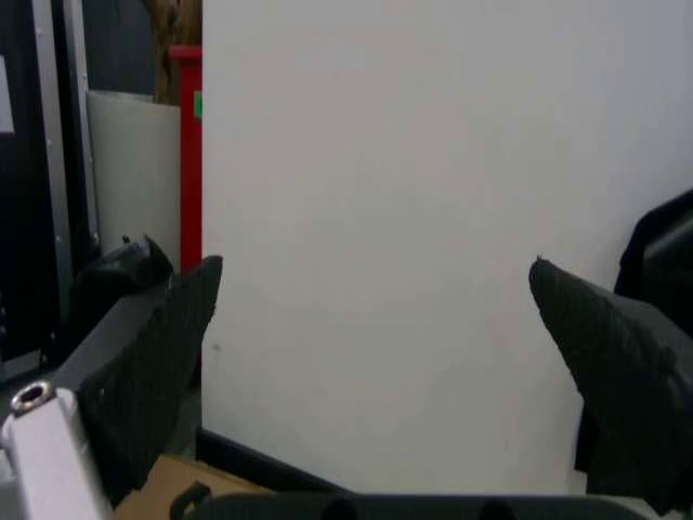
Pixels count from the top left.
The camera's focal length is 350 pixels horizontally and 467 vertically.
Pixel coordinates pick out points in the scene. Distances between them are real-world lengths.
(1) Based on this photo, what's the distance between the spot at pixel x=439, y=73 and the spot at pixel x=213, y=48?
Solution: 34 centimetres
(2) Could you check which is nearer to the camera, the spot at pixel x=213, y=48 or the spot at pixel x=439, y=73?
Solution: The spot at pixel x=439, y=73
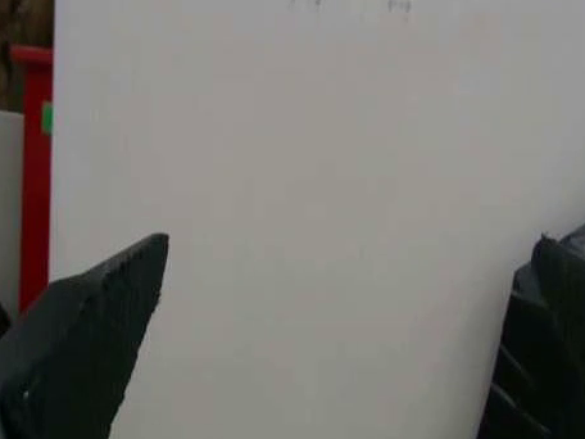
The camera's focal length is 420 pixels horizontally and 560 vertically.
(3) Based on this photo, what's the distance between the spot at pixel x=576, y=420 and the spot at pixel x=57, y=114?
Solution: 71 centimetres
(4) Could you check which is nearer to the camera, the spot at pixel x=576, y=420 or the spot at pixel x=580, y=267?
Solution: The spot at pixel x=580, y=267
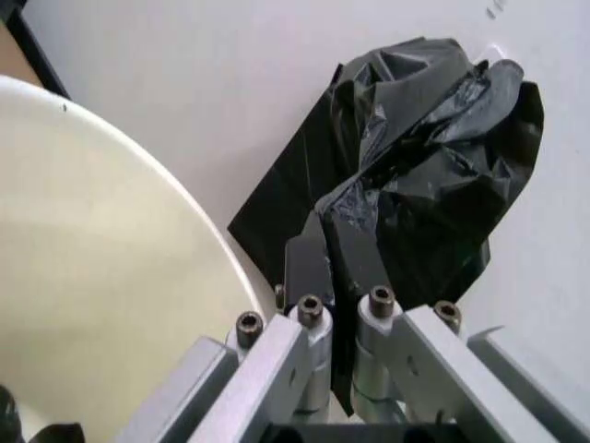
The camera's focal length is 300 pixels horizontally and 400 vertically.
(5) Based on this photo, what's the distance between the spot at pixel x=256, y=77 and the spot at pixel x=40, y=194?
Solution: 38 centimetres
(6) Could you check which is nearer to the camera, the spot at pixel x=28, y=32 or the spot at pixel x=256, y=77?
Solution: The spot at pixel x=256, y=77
